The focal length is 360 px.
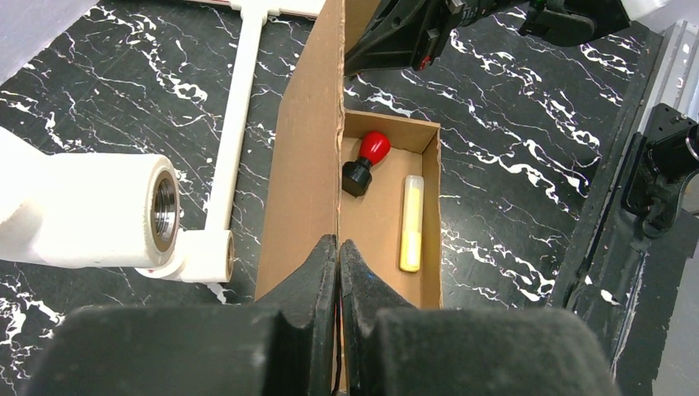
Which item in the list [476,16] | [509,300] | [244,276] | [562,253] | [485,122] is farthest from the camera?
[485,122]

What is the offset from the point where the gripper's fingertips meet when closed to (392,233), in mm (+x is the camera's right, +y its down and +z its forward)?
(62, 20, 282)

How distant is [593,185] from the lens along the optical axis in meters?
0.499

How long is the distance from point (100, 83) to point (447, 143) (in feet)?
1.479

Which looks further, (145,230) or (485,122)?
(485,122)

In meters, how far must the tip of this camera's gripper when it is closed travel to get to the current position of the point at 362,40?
0.249

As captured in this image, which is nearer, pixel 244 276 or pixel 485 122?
pixel 244 276

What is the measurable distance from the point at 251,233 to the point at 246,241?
0.011 meters

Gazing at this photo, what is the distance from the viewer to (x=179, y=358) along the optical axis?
0.100 ft

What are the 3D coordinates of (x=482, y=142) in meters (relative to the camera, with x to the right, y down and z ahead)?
(0.193, -0.082, 0.492)

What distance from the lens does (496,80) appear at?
52.6cm

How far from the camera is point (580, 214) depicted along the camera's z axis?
48.3 centimetres

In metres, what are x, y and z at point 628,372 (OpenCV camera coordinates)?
(0.347, 0.207, 0.427)

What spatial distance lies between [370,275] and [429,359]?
0.070m

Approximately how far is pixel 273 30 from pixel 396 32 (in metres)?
0.243

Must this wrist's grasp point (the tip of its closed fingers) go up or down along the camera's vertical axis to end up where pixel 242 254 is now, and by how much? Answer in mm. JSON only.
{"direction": "down", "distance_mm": 43}

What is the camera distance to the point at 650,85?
1.865 ft

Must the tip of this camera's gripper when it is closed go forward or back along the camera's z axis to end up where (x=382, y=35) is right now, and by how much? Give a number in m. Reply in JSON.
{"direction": "forward", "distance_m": 0.172}

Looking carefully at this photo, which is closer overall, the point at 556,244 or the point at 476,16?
the point at 476,16

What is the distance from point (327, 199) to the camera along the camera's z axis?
0.500 feet

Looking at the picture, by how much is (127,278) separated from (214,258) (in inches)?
7.94

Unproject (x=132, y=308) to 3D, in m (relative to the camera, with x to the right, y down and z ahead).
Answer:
(-0.020, 0.010, 0.034)

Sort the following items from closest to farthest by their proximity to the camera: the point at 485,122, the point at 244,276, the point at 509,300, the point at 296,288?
the point at 296,288 < the point at 244,276 < the point at 509,300 < the point at 485,122

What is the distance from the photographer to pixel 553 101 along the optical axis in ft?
1.739

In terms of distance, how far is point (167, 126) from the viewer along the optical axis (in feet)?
1.429

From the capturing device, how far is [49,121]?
41.7cm

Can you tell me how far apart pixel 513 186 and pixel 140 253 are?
47.3cm
